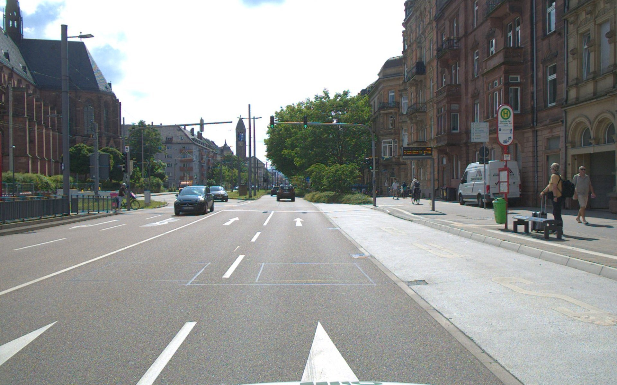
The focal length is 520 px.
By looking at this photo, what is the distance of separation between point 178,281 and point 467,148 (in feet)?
113

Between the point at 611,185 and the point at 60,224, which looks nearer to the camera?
the point at 60,224

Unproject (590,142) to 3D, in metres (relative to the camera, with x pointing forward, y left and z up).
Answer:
(24.92, -13.29, 2.14)

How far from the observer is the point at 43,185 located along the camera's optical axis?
66.2 meters

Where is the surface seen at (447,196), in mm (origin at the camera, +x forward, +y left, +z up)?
(41976, -10867, -532)

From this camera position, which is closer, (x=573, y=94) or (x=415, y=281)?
(x=415, y=281)

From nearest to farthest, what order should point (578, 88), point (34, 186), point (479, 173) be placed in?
1. point (578, 88)
2. point (479, 173)
3. point (34, 186)

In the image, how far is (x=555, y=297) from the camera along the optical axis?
675cm

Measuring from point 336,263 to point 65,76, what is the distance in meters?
20.1

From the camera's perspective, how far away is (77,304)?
21.8 feet

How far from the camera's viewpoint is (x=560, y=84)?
25.9 m

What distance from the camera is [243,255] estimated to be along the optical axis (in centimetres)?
1181

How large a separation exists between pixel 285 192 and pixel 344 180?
8.67 metres

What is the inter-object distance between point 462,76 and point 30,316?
3822 centimetres

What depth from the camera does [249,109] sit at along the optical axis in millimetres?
56678

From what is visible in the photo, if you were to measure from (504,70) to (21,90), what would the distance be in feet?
245

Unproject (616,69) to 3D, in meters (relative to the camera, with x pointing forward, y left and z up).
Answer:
(21.15, -12.36, 4.68)

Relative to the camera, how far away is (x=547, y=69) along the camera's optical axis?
2765 centimetres

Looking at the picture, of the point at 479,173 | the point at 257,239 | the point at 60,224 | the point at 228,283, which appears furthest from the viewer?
the point at 479,173

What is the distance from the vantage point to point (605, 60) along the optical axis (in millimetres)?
22813

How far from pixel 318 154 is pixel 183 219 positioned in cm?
5062

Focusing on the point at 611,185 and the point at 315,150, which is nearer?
the point at 611,185

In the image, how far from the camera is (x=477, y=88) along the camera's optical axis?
37706 mm
